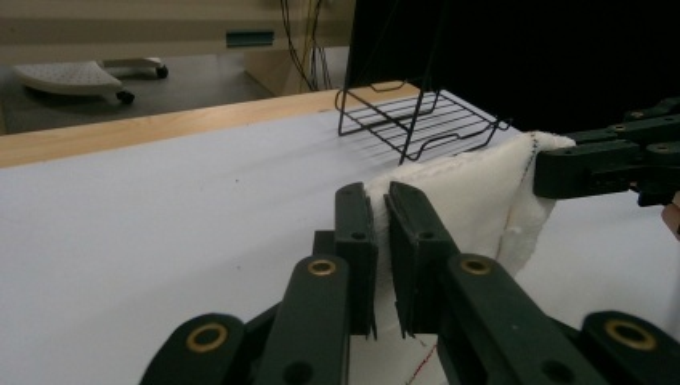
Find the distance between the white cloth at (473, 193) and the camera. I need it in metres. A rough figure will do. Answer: 0.14
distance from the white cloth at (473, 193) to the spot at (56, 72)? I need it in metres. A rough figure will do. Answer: 1.93
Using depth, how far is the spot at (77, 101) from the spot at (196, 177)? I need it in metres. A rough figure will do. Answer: 1.64
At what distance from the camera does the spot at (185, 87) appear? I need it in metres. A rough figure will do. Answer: 1.83
